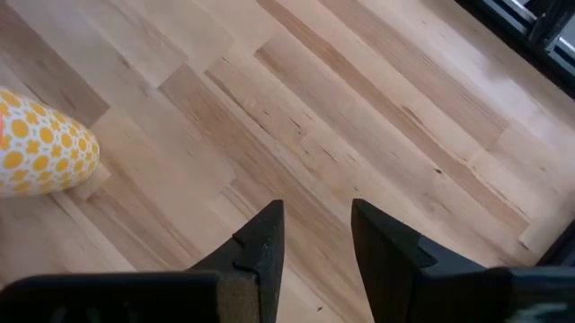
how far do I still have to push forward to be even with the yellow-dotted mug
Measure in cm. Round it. 11 centimeters
